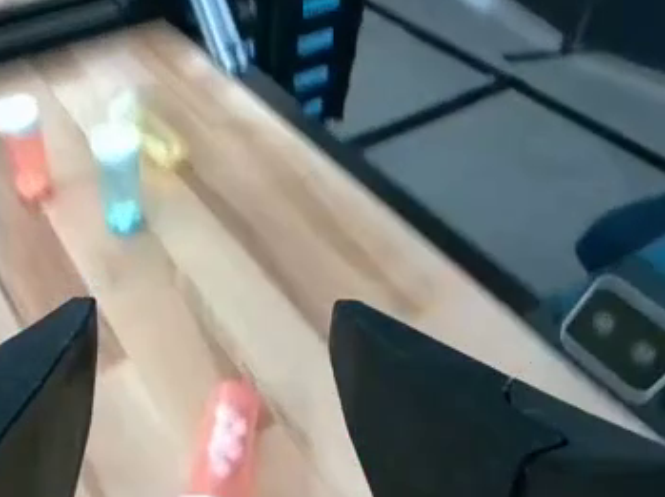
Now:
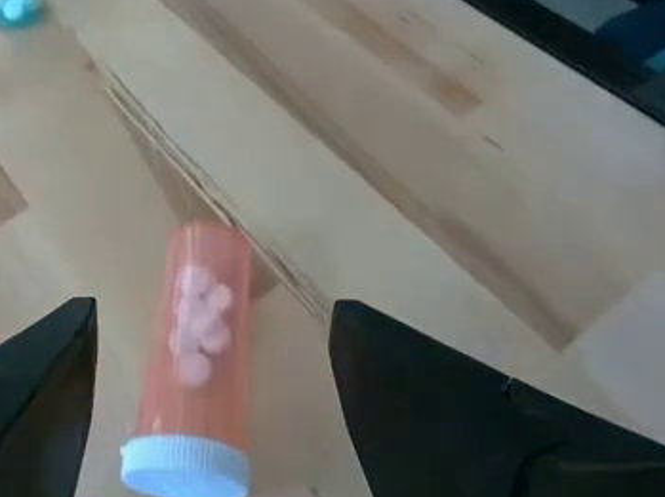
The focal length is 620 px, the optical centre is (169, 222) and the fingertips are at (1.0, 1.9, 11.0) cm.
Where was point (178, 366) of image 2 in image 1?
[211, 463]
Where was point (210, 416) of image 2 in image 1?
[227, 493]
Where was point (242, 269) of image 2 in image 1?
[254, 411]
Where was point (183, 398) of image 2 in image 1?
[213, 481]
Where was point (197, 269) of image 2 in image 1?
[227, 407]
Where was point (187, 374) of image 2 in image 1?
[216, 468]
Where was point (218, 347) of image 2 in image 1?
[235, 456]
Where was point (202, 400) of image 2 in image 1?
[223, 483]
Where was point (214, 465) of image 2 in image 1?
out of view
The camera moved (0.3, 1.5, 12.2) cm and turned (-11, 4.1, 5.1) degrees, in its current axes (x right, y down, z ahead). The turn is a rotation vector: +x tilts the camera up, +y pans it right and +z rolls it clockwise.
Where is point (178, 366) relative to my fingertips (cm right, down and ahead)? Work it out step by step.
In image 1: (211, 463)
Lens distortion: small, but there's too little parallax to triangulate reliably
Depth by eye ≈ 13.9 cm
Right of the camera = (x - centre x) * depth / focal length = (178 - 169) * 13.9 / 620 = 0.2 cm
Down from the camera = (y - centre y) * depth / focal length = (366 - 222) * 13.9 / 620 = 3.2 cm
From the fingertips = (right, down, depth) - fingertips = (0.2, 3.2, 13.9) - (1.0, 1.9, 11.0) = (-0.8, 1.3, 2.9) cm
Between the fingers? no
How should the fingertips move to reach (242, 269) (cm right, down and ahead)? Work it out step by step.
In image 1: (254, 411)
Lens distortion: small
Corrected for the turn = (254, 411) rotated by (11, -4.1, -5.1) degrees = (217, 280)
Disparity in x = 217 - 242 = -25 px
Pixels from centre = 217 - 169 = 48 px
Depth = (focal length * move right - pixels from centre * move ahead) / disparity = (620 * 0.3 - 48 * 12.2) / (-25) = (186 - 585.6) / (-25) = -399.6 / (-25) = 16.0 cm
Right of the camera = (x - centre x) * depth / focal length = (242 - 169) * 16.0 / 620 = 1.9 cm
Down from the camera = (y - centre y) * depth / focal length = (269 - 222) * 16.0 / 620 = 1.2 cm
From the fingertips = (right, down, depth) - fingertips = (1.9, 1.2, 16.0) - (1.0, 1.9, 11.0) = (0.9, -0.7, 5.0) cm
Between the fingers? no
